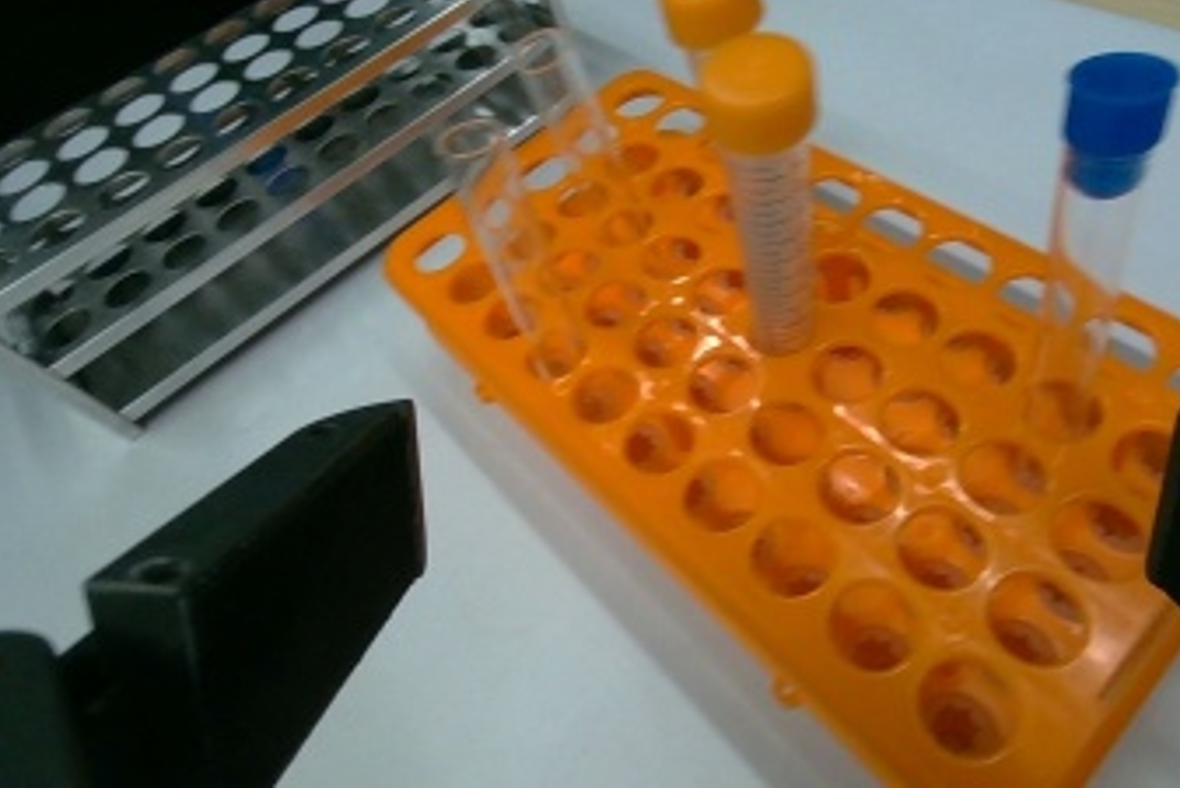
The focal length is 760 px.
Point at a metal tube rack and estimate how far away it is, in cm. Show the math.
Pixel: (183, 250)
Edge pixels: (178, 48), (344, 265)
Apparent size = sqrt((344 - 178)^2 + (265 - 48)^2) = 273 px
Actual size: about 11.4 cm
Depth = focal length * actual size / apparent size = 760 * 11.4 / 273 = 31.7 cm
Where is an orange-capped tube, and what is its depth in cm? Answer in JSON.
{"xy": [754, 68], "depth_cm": 13.2}
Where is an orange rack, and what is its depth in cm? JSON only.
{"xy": [905, 541], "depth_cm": 16.6}
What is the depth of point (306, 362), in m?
0.302
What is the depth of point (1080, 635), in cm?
14.8
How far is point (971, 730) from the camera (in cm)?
14.6
